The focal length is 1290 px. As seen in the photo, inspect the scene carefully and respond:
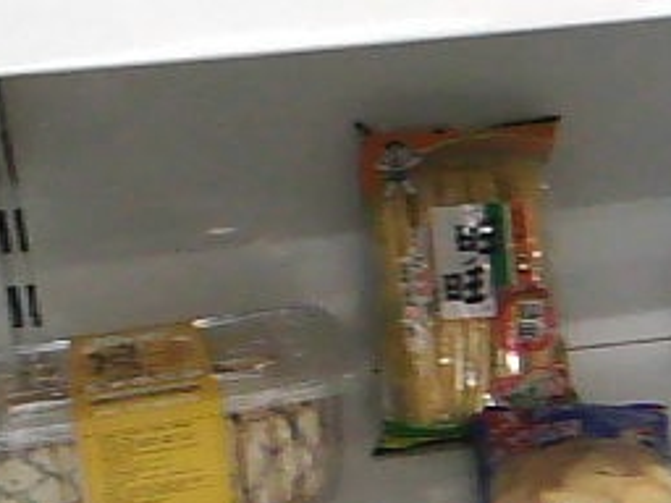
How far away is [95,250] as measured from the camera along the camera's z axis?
0.835 meters

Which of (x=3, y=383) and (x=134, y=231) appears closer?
(x=3, y=383)

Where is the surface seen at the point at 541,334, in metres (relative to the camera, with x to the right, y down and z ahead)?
(0.127, 0.051, 0.786)

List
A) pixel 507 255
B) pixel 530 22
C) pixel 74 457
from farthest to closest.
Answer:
pixel 507 255, pixel 74 457, pixel 530 22

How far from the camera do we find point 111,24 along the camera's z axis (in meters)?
0.442

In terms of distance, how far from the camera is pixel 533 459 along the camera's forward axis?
666mm

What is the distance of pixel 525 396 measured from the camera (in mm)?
783

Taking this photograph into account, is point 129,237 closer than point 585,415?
No

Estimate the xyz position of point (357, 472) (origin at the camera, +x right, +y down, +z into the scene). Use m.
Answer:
(0.014, 0.131, 0.759)

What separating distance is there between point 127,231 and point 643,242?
345 mm

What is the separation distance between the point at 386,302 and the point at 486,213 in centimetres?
8.3

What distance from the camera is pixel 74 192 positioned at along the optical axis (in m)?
0.826

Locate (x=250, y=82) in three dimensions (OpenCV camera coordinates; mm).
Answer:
(-53, -106, 823)

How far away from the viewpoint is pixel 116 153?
824 mm

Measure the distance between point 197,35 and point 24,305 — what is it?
0.435 m

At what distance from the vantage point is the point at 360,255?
0.850 meters

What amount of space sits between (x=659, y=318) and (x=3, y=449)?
46.1cm

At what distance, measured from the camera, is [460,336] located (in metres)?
0.784

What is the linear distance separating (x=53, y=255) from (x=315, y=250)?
0.543 feet

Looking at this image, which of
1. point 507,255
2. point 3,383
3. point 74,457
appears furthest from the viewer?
point 507,255

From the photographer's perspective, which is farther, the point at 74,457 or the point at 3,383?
the point at 3,383

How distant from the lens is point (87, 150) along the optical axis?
0.822 metres

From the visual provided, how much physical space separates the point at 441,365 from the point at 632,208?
19.0cm
